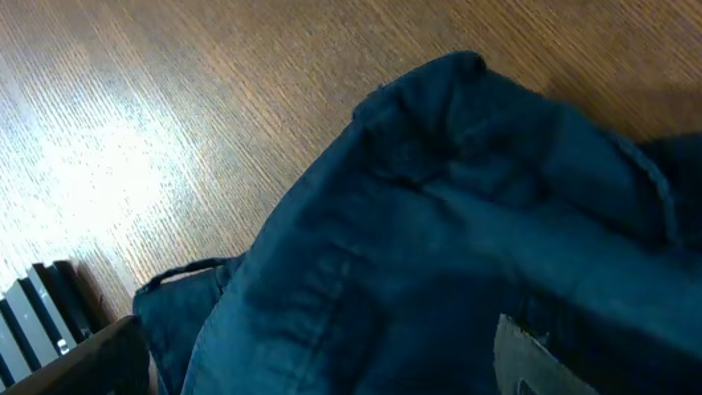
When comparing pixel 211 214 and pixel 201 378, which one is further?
pixel 211 214

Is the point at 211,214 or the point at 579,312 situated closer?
the point at 579,312

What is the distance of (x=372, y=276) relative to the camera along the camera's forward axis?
0.592 ft

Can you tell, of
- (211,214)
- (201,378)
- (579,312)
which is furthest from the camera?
(211,214)

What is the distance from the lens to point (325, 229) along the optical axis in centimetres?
18.0

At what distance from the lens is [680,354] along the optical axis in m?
0.157

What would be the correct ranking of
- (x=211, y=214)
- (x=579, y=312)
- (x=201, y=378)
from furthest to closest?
(x=211, y=214) → (x=201, y=378) → (x=579, y=312)

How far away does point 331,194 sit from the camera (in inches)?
7.05

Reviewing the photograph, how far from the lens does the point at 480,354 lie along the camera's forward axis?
175mm

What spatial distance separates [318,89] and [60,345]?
0.188 metres

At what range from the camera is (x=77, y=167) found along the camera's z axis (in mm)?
239

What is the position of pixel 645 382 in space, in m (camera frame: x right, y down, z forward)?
(0.107, 0.067, 0.164)

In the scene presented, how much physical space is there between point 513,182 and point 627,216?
43 mm

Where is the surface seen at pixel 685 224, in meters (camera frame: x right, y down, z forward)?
(0.122, 0.010, 0.164)

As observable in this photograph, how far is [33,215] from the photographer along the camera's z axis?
0.245 meters

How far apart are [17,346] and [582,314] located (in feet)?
0.892

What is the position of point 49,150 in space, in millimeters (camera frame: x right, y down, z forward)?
(-180, -28, 244)

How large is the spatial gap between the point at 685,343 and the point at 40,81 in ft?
1.121

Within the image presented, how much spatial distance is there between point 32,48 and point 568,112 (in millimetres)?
300

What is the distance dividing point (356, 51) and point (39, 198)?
0.206 meters

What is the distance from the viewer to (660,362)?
16.1 cm

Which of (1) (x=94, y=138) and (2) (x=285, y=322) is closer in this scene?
(2) (x=285, y=322)

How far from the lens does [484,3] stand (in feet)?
0.636
